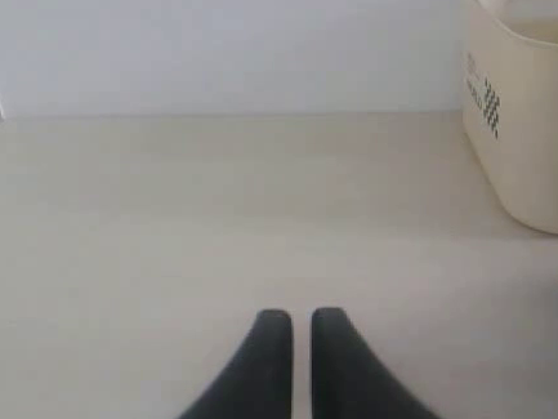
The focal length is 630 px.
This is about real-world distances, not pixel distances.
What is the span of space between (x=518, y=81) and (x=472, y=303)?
145mm

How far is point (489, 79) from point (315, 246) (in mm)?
179

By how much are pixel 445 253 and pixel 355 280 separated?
70mm

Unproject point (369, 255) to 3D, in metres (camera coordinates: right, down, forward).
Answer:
(0.064, 0.033, 0.446)

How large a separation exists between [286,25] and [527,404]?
427 millimetres

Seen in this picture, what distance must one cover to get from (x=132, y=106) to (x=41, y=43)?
10.7 centimetres

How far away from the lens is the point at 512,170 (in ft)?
1.459

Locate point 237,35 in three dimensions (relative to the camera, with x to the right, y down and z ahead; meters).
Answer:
(-0.041, -0.174, 0.636)

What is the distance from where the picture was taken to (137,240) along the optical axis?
0.488 m

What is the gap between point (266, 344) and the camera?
9.9 centimetres

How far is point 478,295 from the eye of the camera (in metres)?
0.400

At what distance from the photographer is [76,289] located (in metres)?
0.441

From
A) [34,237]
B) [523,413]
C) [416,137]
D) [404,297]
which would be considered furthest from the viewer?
[416,137]

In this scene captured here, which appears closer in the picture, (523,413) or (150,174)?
(523,413)

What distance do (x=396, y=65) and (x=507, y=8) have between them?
0.114m

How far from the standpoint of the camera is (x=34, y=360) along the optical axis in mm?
385

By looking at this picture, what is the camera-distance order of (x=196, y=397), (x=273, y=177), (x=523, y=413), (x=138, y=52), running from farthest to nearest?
(x=138, y=52)
(x=273, y=177)
(x=196, y=397)
(x=523, y=413)

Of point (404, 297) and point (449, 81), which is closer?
point (404, 297)

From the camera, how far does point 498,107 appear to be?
44.6cm

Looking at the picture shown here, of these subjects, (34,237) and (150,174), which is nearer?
(34,237)

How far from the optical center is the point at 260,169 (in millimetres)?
572

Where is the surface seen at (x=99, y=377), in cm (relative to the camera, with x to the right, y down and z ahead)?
(-10.2, 9.5, 36.8)

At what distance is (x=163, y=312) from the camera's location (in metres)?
0.413
